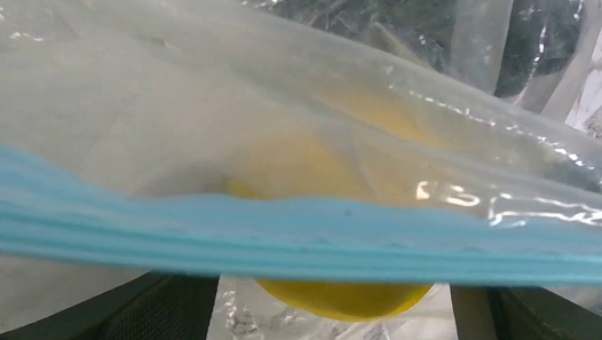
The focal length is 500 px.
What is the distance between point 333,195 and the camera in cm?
14.9

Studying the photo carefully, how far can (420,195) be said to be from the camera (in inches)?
5.66

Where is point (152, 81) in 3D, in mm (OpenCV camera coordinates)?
(-40, -24, 143)

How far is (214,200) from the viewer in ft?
0.457

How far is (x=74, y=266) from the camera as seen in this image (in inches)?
5.76

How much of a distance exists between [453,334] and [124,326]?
23.6 cm

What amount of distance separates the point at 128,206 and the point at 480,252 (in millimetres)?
93

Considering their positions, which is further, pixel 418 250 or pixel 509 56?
pixel 509 56

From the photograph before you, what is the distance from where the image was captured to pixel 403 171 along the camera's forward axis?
15.0 cm

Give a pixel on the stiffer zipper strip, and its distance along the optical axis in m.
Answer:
(326, 242), 0.120 m

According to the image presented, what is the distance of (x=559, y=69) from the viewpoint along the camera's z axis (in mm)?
273

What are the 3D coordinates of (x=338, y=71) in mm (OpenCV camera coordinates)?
(13, -33, 170)

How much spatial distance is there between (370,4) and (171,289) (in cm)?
12.5

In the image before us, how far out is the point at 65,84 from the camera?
13.2 centimetres

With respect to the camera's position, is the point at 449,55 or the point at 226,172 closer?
the point at 226,172

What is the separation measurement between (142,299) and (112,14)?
77 millimetres

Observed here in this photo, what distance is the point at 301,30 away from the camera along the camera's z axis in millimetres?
167

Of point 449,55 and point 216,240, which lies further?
point 449,55
